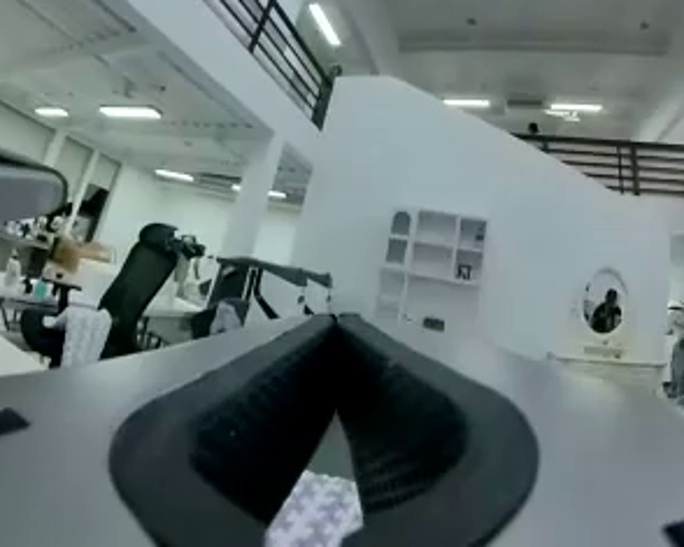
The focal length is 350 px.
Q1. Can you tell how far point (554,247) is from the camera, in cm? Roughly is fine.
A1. 466

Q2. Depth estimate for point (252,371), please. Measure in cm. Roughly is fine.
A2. 9

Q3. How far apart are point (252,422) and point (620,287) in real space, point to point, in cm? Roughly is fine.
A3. 596

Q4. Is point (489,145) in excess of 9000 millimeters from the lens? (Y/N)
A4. N

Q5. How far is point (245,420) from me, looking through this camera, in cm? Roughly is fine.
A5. 8

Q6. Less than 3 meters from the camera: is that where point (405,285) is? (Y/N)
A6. N

